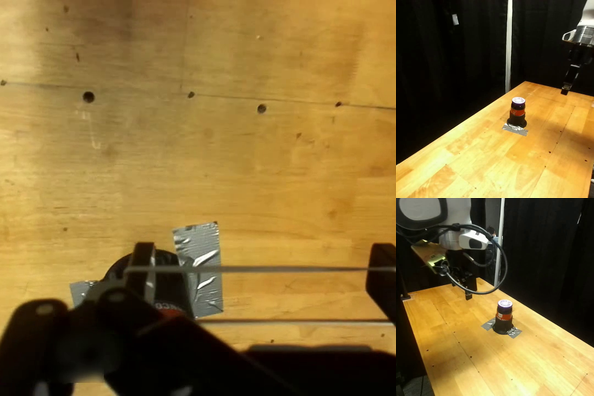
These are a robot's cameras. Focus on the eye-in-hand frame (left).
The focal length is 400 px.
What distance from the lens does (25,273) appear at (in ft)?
1.336

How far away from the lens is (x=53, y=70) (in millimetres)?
332

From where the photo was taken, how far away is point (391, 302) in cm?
14.6

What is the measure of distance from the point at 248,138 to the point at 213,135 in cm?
3.6

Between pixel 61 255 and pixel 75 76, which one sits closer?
pixel 75 76

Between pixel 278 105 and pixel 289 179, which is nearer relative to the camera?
pixel 278 105

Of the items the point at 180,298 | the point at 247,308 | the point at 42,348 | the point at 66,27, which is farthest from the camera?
the point at 247,308

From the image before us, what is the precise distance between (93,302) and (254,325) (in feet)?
1.380

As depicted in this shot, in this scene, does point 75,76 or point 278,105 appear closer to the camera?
point 75,76

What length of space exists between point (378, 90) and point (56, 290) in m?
0.384

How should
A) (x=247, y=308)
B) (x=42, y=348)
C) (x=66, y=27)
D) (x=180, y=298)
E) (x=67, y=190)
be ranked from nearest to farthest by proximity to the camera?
(x=42, y=348), (x=66, y=27), (x=67, y=190), (x=180, y=298), (x=247, y=308)

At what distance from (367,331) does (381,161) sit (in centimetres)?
24.3

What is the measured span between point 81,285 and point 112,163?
142 millimetres

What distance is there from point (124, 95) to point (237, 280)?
0.244m

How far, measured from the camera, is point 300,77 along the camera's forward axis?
0.377m

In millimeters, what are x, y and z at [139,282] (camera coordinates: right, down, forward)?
(-18, 26, 124)

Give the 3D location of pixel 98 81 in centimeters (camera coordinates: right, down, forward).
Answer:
(-8.5, -9.9, 34.3)

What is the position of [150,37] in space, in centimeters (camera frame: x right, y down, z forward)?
(-3.9, -13.4, 33.6)

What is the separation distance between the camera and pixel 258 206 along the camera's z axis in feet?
1.410

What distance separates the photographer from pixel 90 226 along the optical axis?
40.0 centimetres

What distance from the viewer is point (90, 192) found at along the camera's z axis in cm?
38.4

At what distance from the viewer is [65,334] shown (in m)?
0.102

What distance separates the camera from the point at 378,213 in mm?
463
